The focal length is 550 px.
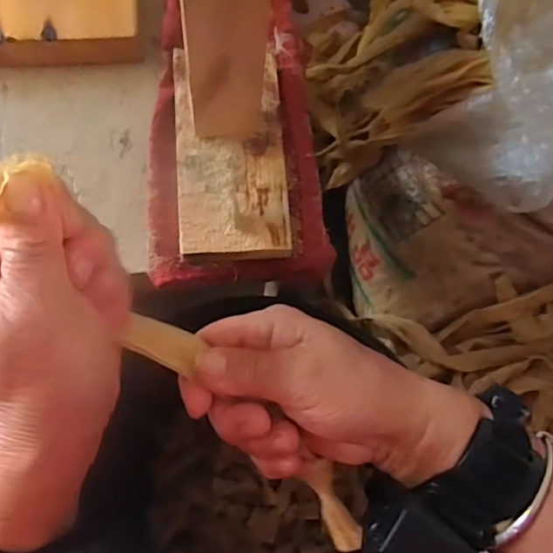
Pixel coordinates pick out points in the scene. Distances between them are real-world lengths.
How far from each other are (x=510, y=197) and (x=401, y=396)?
0.335 m

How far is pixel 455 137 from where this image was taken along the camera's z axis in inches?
21.22

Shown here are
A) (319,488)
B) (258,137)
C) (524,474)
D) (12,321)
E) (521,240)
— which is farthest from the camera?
(521,240)

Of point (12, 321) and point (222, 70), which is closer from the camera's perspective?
point (12, 321)

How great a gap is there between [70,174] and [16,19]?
10.6cm

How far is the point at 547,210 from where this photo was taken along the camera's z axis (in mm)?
548

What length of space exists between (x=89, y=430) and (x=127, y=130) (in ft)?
0.772

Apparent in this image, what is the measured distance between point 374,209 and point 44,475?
524mm

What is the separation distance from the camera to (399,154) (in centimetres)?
61.8

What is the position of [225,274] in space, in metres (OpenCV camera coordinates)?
(-0.034, -0.001, 0.361)

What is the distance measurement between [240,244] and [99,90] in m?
0.156

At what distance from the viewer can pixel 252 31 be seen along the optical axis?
28.2 cm

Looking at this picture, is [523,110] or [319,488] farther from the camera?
[523,110]

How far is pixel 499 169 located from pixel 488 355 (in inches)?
8.99

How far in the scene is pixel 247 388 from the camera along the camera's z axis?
0.803 ft

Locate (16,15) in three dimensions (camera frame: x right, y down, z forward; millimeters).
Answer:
(-172, -172, 365)

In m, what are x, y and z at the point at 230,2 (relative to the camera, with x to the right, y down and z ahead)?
(-0.022, -0.128, 0.262)

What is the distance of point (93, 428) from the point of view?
211 millimetres

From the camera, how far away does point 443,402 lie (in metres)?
0.254

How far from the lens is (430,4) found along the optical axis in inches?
21.60

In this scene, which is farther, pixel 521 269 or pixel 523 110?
pixel 521 269

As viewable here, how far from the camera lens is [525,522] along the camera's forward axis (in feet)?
0.815

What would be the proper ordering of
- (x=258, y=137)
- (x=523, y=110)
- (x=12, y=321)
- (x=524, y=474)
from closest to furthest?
(x=12, y=321), (x=524, y=474), (x=258, y=137), (x=523, y=110)
